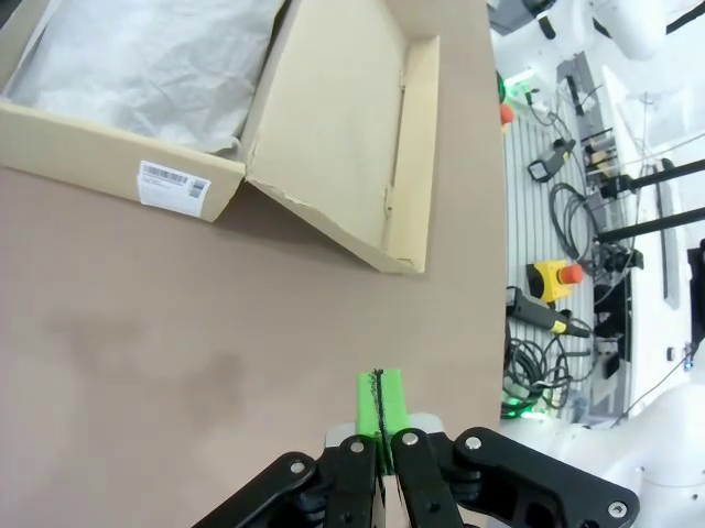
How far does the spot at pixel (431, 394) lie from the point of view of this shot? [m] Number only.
0.434
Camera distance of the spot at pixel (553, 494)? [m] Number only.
0.075
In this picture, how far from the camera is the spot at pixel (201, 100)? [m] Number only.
0.272
